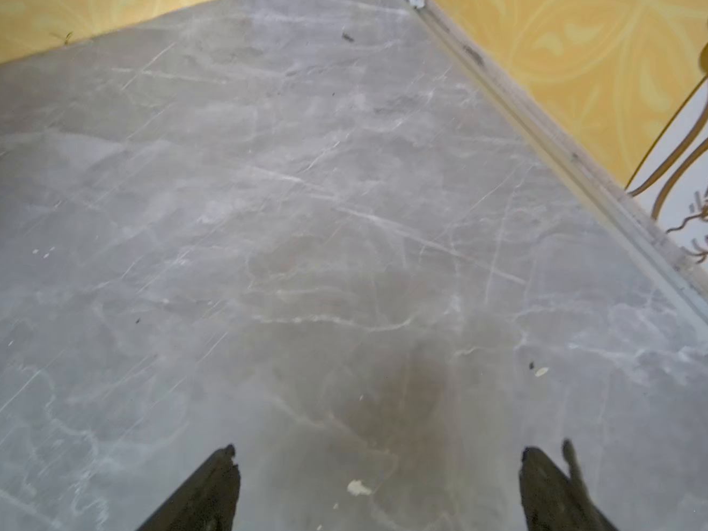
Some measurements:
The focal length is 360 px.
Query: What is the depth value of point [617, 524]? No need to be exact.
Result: Approximately 0.15 m.
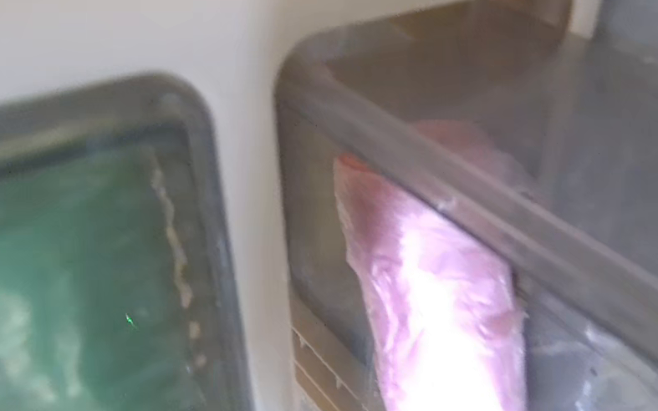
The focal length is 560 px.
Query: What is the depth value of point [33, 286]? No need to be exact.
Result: Approximately 0.07 m.
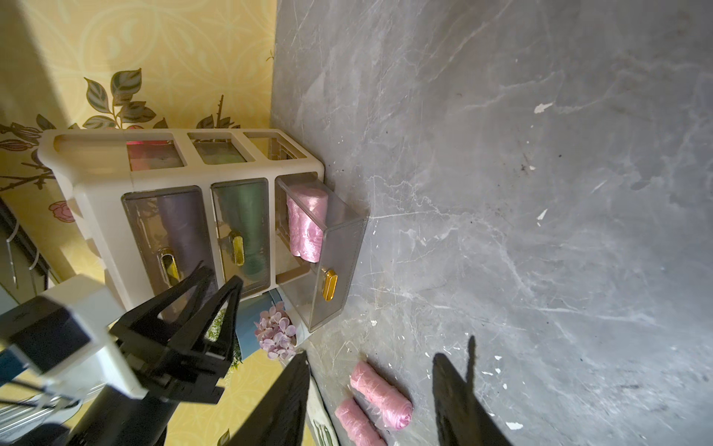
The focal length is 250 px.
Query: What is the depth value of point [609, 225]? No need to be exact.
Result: Approximately 0.15 m.
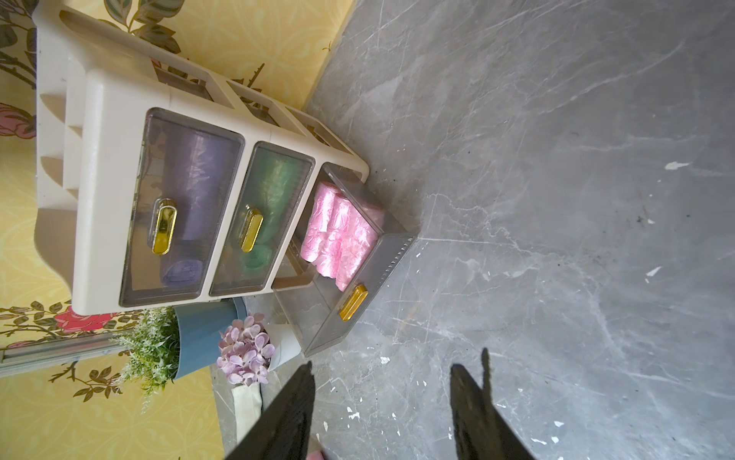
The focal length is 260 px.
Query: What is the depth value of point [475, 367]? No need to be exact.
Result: Approximately 0.25 m.
